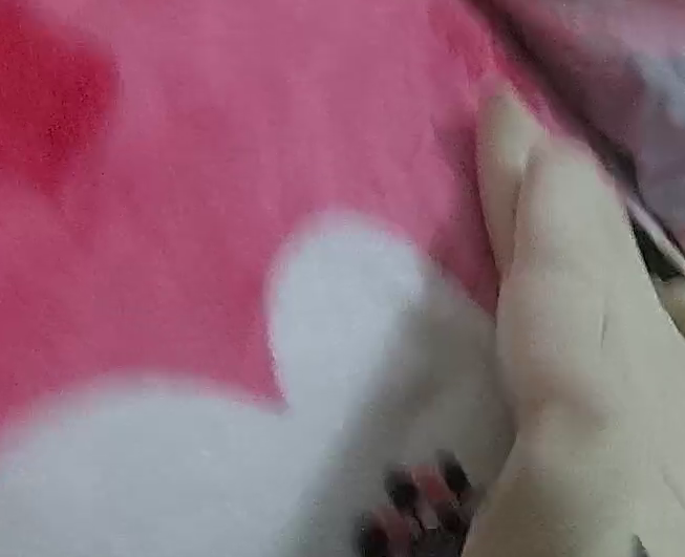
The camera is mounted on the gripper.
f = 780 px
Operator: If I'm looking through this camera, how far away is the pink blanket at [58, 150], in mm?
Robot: Somewhere near 136 mm.
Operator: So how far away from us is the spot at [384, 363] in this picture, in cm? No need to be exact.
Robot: 18 cm, roughly.
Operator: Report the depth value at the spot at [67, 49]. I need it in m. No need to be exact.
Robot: I'd say 0.15 m.
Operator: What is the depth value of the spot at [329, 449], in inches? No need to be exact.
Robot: It's about 6 in away.
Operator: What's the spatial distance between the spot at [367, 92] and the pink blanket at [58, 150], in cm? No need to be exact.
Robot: They're about 14 cm apart.
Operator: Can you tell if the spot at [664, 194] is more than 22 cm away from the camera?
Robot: yes
